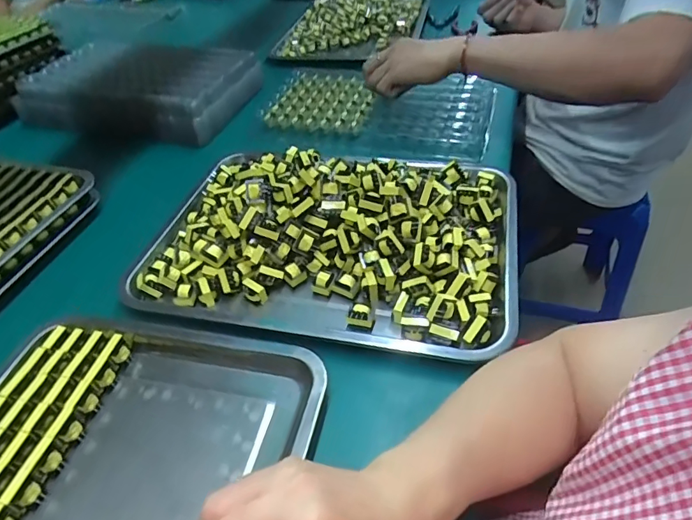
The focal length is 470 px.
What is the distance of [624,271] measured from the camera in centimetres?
117.0

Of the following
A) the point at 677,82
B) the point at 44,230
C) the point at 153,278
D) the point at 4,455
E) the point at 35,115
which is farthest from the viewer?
the point at 35,115

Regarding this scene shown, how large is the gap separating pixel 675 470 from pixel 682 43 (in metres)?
0.65

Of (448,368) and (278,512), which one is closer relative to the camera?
(278,512)

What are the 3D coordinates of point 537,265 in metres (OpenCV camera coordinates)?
(0.567, 0.016, 1.400)

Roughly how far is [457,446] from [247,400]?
186mm

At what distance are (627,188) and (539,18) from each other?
37.2 cm

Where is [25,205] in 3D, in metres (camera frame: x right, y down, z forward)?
(-0.371, -0.063, 0.548)

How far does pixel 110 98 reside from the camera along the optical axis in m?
0.73

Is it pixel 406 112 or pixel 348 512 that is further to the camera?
pixel 406 112

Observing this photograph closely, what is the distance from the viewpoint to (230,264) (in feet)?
1.64

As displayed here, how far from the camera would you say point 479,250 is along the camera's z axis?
18.49 inches

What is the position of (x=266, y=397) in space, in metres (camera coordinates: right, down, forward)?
(-0.067, 0.115, 0.398)

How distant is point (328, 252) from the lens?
49.4cm

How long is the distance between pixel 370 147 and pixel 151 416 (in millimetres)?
450

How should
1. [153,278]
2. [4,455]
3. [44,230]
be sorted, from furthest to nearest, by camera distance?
[44,230], [153,278], [4,455]

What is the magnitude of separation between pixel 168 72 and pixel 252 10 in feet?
2.14

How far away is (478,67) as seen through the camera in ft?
2.09

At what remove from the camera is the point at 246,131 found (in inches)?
28.42

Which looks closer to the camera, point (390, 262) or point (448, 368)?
point (448, 368)

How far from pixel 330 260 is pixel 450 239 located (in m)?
0.13

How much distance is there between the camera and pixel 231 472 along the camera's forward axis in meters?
0.36

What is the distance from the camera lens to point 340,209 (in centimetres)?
49.1
